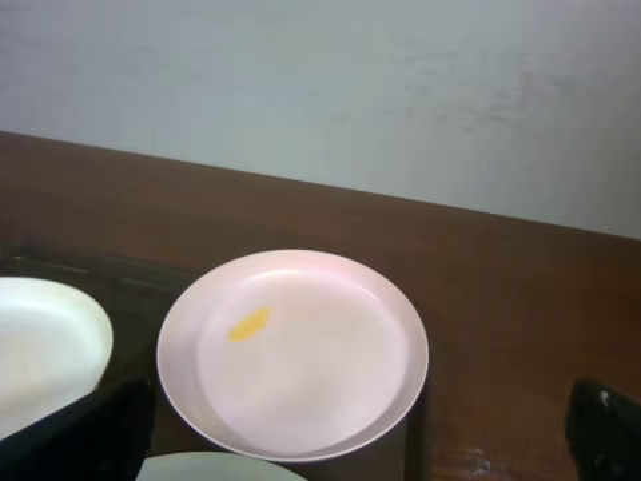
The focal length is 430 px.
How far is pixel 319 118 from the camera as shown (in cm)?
58.3

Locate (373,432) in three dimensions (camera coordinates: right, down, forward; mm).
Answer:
(33, 116, 261)

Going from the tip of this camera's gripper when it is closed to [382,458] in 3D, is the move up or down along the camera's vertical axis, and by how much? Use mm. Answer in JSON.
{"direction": "down", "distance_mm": 98}

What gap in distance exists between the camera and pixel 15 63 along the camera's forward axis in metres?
0.631

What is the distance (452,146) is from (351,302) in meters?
0.306

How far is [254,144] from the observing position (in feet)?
2.034

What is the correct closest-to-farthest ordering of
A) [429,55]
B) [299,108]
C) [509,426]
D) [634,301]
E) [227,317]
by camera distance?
1. [509,426]
2. [227,317]
3. [634,301]
4. [429,55]
5. [299,108]

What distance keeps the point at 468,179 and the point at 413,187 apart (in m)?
0.076

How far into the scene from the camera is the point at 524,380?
1.076ft

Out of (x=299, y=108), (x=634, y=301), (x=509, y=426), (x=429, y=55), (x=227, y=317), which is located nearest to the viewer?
(x=509, y=426)

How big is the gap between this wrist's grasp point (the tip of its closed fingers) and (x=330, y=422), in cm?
20.1

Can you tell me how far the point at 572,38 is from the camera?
47.5 centimetres

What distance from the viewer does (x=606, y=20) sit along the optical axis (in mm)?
459

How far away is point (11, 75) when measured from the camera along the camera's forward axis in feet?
2.105

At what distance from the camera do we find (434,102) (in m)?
0.542

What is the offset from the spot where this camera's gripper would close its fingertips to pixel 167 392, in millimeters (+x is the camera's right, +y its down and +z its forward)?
(-99, 57, 174)

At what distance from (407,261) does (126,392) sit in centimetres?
40.2

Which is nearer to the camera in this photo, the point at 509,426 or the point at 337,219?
the point at 509,426

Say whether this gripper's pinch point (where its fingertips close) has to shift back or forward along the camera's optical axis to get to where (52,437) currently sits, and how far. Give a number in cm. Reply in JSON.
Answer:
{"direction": "back", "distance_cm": 2.5}

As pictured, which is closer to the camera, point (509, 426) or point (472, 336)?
point (509, 426)

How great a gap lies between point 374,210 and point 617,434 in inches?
19.88

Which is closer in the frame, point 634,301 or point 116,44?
point 634,301

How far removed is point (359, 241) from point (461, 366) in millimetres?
200

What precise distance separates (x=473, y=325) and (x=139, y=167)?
0.484 metres

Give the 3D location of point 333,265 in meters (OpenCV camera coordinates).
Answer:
(0.012, 0.022, 0.382)

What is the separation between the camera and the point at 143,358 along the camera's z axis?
1.042 ft

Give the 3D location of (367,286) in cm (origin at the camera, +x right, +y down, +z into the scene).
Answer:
(4.1, 3.9, 37.0)
